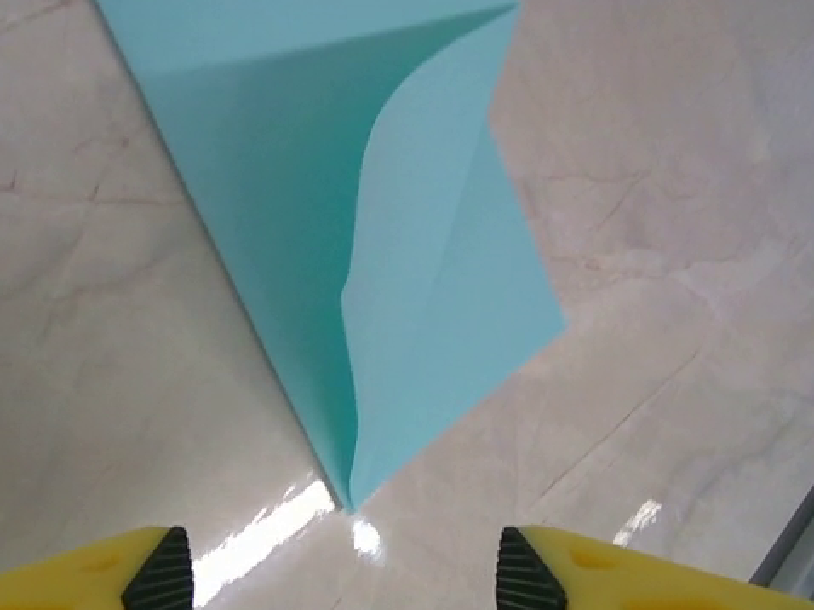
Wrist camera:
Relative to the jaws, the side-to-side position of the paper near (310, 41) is seven millimetres to the left.
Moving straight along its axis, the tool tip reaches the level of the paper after one hundred seven millimetres.
